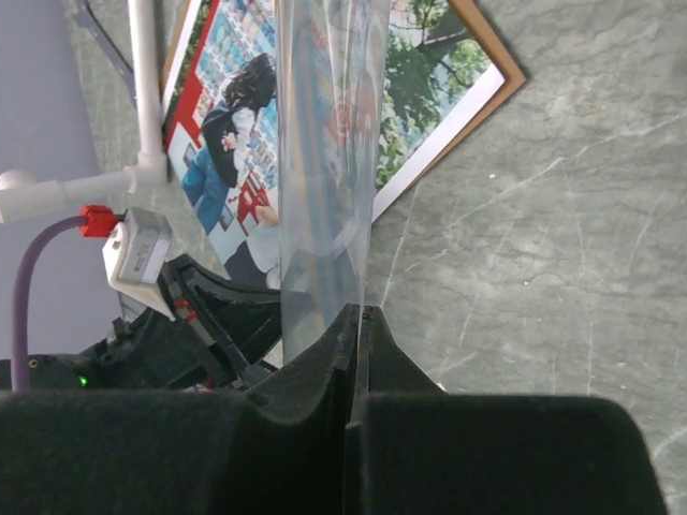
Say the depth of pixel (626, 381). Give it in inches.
It's about 10.5 in away.

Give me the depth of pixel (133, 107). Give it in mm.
The camera is 629 mm from pixel (133, 107).

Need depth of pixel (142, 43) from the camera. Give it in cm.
52.9 cm or so.

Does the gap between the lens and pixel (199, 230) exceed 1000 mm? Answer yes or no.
no

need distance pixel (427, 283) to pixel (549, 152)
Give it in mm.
Somewhere around 136 mm.

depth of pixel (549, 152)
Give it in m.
0.264 m or so.

